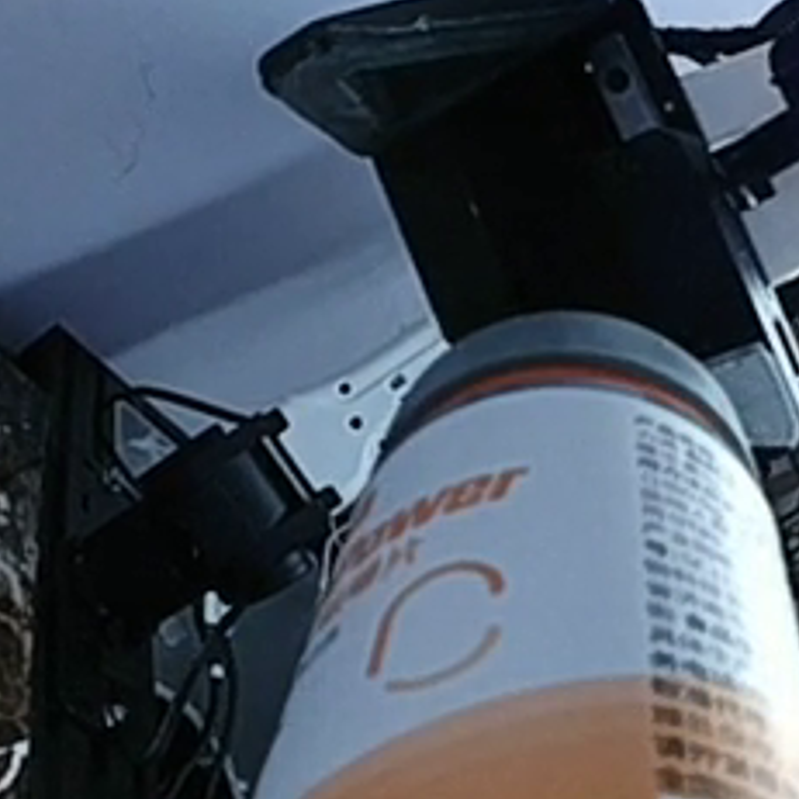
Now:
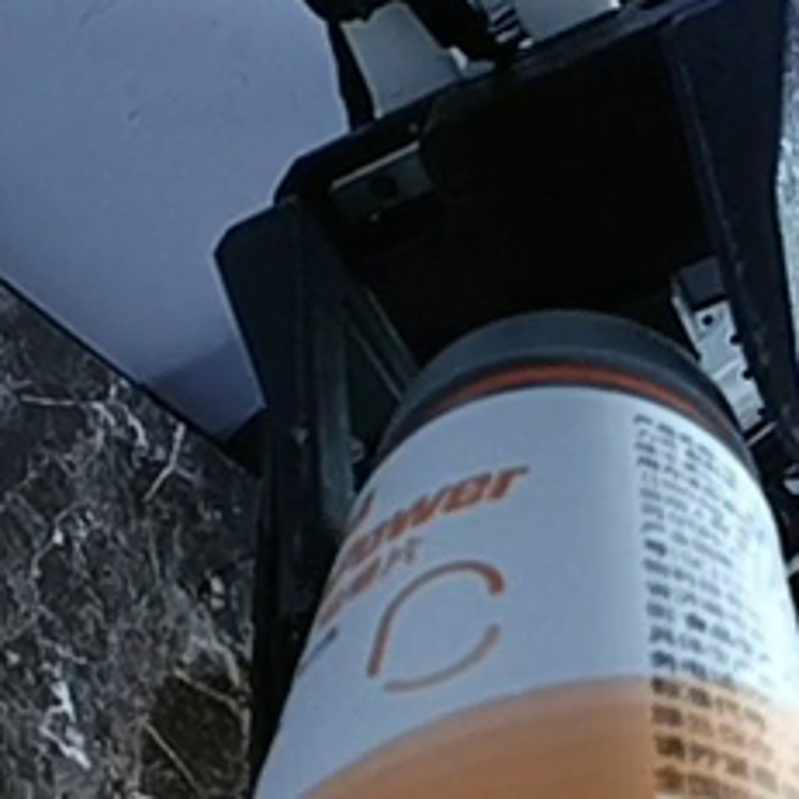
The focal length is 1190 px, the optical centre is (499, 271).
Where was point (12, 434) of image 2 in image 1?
out of view
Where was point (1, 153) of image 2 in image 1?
out of view
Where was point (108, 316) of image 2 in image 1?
out of view
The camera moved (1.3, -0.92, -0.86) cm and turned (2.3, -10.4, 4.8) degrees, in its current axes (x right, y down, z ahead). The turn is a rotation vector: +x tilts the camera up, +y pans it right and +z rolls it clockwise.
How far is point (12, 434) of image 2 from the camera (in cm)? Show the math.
Match in image 1: out of view, so can't triangulate
Estimated depth ≈ 57.9 cm
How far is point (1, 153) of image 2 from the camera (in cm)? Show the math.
Match in image 1: out of view, so can't triangulate
Estimated depth ≈ 69.6 cm
